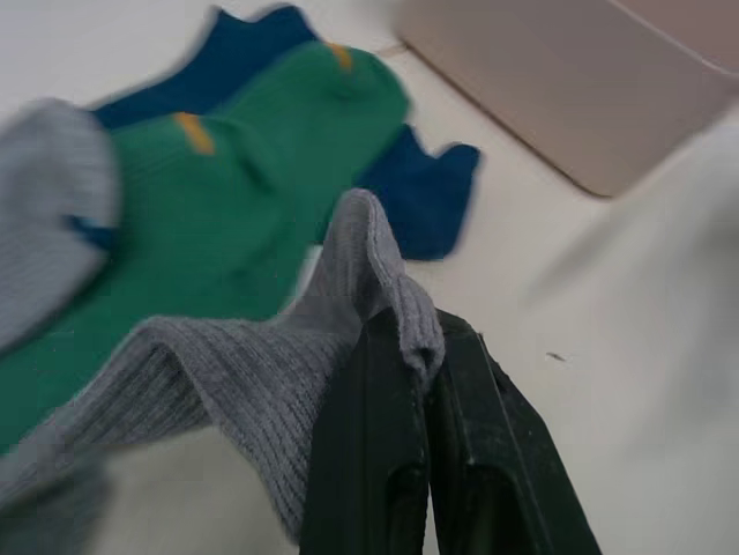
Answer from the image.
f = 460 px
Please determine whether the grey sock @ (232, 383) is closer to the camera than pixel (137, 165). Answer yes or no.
yes
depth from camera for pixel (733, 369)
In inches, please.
It's roughly 10 in from the lens.
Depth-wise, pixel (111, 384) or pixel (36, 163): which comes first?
It looks like pixel (111, 384) is nearer.
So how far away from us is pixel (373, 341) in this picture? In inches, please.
About 3 in from the camera.
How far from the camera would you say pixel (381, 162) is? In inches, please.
Depth: 11 in.
